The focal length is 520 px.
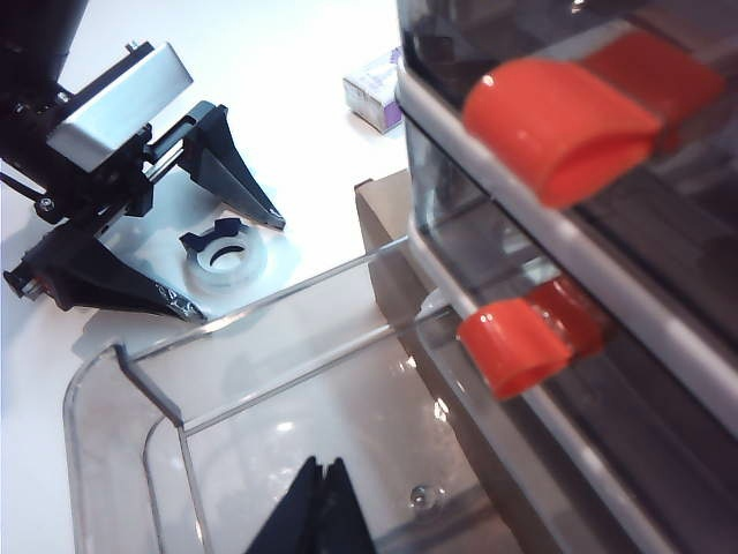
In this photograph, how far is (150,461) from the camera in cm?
27.0

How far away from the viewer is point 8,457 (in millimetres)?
279

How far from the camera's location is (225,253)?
1.141 feet

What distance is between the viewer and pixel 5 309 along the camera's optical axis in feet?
1.125

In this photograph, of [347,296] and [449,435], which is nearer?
[449,435]

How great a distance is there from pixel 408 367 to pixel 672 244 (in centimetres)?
22.1

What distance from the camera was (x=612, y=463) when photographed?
0.338ft

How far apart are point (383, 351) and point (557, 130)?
0.240 metres

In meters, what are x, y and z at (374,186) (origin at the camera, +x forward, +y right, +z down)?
(0.242, -0.001, -0.041)

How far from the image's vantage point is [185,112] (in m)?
0.458

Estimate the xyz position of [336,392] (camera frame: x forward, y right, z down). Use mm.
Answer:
(280, -21, 63)

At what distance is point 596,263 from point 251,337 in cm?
25.4

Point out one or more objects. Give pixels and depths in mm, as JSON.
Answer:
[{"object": "tape", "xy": [225, 261], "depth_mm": 345}]

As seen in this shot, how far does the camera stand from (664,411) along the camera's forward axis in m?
0.090

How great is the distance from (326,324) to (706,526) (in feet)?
0.762

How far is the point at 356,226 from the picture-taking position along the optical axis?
0.352 metres

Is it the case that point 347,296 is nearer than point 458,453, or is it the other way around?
point 458,453
